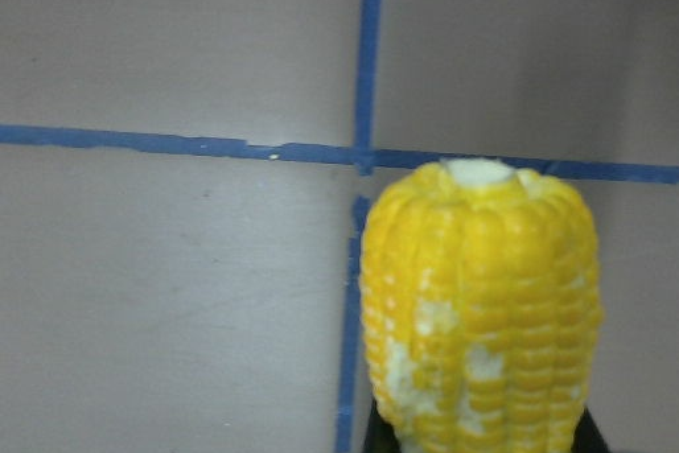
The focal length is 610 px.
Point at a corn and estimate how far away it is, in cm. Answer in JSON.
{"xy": [482, 313], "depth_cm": 11.2}
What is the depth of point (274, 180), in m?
0.34
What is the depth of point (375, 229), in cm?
12.7
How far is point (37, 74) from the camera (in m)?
0.32
